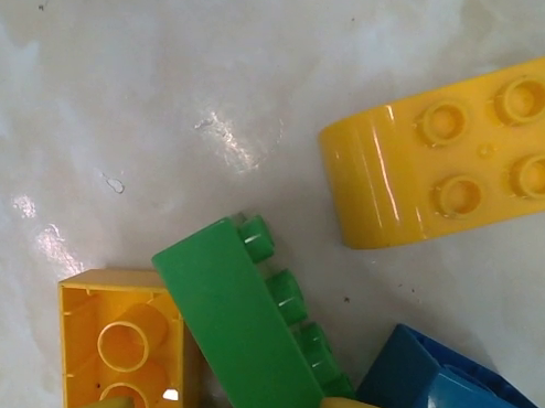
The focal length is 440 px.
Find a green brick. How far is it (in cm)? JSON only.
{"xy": [273, 363], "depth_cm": 9.2}
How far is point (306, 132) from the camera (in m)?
0.12
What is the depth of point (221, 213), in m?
0.12
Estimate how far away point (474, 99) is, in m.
0.09
